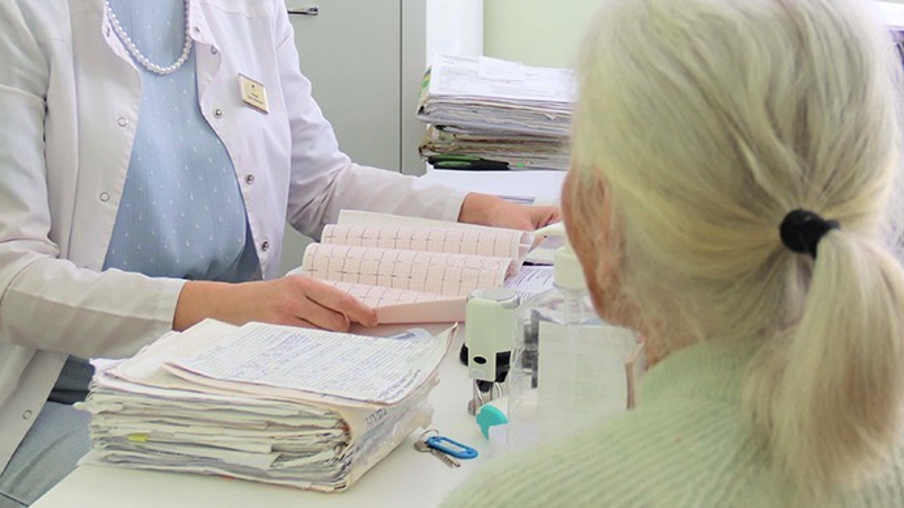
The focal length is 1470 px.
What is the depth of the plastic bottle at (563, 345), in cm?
122.9
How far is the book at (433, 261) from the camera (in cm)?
165.4
